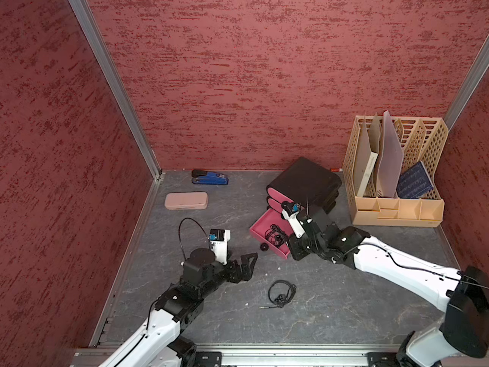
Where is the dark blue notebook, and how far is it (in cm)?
(415, 181), 103.4 cm
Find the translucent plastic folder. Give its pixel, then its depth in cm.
(392, 155), 101.3 cm
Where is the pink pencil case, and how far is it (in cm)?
(174, 200), 110.8 cm
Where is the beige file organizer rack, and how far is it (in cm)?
(390, 166), 103.3 cm
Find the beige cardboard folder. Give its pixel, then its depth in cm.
(365, 163), 91.2 cm
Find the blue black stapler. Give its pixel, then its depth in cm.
(199, 176), 118.7 cm
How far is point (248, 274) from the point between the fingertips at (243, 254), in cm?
10.2
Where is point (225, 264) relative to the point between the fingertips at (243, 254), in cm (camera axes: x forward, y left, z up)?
-9.7, 3.6, -0.7
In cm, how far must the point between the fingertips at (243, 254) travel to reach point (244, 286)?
15.2
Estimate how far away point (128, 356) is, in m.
0.476
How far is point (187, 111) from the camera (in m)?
1.032
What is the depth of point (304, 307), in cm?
86.3
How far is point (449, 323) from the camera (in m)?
0.453
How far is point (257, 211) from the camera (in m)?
1.104
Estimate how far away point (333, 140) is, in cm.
113.9
